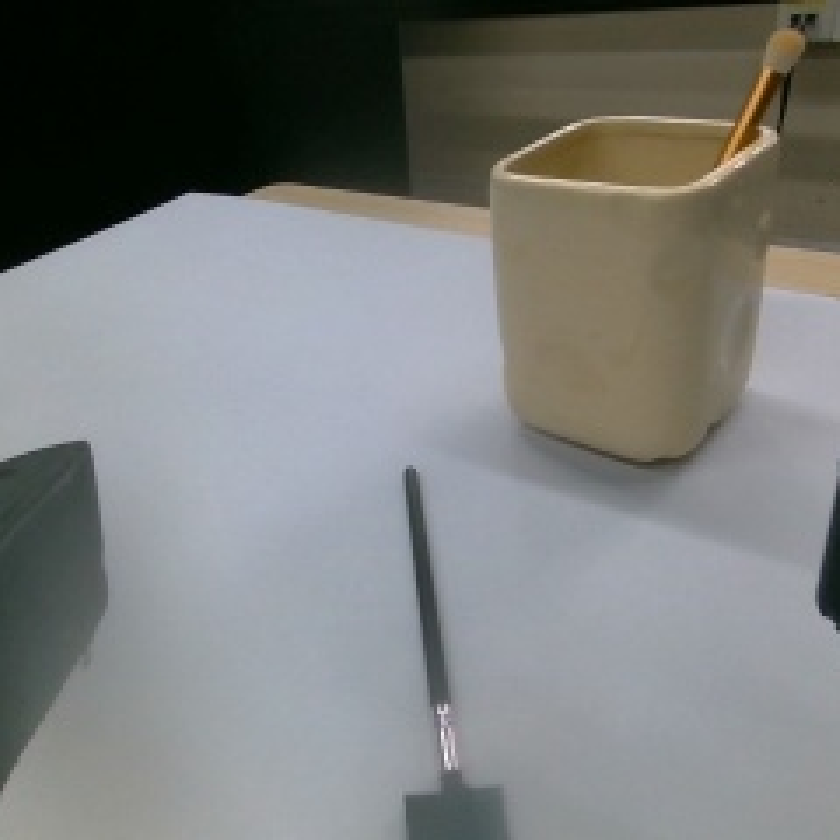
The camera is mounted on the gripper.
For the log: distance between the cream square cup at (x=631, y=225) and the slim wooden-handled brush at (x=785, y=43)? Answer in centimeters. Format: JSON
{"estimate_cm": 9.0}
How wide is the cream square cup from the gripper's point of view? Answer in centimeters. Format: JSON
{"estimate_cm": 9.6}
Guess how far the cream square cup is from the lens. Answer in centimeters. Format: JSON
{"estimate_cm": 23.6}
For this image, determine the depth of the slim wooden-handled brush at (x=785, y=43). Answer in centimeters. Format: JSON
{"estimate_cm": 25.4}
